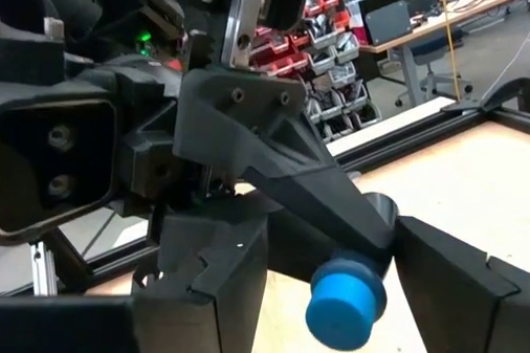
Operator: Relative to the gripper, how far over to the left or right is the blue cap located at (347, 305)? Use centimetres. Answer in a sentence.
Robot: My estimate is 0.2 cm to the right.
